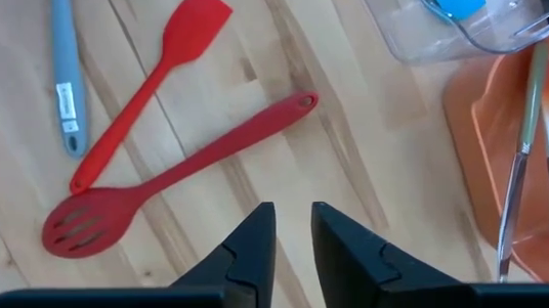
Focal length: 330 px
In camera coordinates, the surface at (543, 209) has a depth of thirty-two centimetres.
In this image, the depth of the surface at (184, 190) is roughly thirty centimetres.
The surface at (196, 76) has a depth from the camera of twenty-nine centimetres.
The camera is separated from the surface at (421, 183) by thirty-two centimetres.
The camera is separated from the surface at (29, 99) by twenty-eight centimetres.
